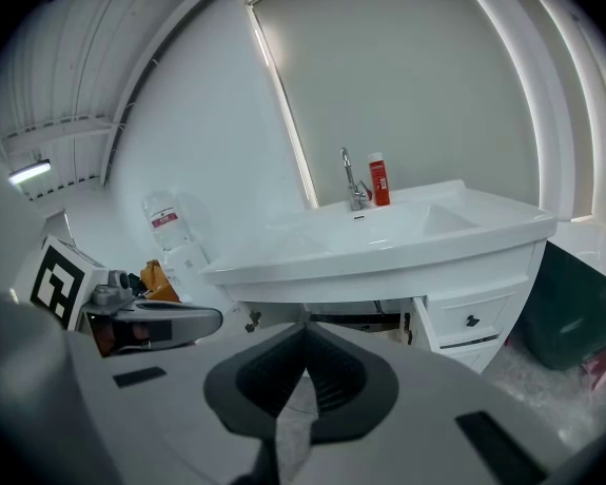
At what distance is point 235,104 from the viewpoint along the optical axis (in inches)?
28.79

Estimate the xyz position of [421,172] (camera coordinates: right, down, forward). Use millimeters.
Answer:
(639, -384, 704)

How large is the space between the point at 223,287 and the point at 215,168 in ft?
2.698

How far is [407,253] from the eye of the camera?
260 millimetres

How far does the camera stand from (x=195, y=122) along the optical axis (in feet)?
2.783

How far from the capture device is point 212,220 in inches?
43.03

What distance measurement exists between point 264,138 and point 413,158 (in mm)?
814

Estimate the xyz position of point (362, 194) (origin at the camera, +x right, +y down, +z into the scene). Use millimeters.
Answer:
(248, -203, 631)

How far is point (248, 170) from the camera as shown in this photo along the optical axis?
33.76 inches

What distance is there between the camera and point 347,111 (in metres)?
0.707

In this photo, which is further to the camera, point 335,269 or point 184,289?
point 184,289

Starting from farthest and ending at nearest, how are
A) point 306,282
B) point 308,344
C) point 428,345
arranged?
point 306,282 → point 428,345 → point 308,344

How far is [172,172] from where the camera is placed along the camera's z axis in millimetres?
1072

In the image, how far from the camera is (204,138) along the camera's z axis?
86.9cm

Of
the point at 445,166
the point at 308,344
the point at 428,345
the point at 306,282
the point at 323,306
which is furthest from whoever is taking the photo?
the point at 323,306

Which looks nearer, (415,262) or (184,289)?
(415,262)

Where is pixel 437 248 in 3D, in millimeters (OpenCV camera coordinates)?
(246, 11, 238)

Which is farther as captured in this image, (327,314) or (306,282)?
(327,314)

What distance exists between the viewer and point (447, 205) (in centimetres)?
43.4

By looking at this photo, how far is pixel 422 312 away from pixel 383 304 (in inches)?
27.48

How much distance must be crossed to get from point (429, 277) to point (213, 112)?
1.342m

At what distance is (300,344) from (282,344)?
0.021m

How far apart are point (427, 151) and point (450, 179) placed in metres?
0.209
